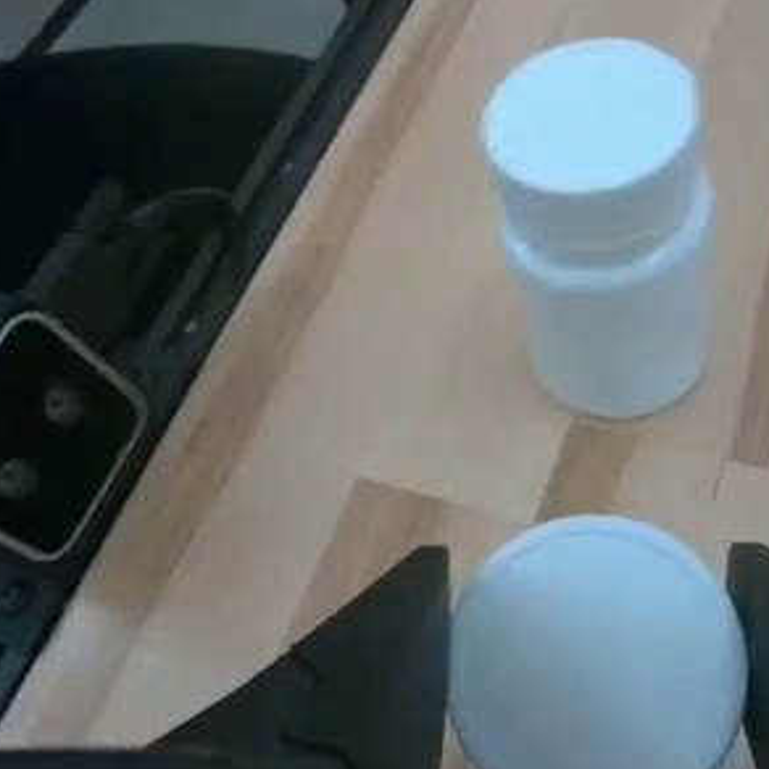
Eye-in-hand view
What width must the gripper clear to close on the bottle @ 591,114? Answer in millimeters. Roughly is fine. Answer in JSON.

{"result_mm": 37}

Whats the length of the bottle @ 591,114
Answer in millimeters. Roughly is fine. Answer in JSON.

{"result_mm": 76}

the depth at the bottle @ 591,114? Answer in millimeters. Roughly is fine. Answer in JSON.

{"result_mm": 138}

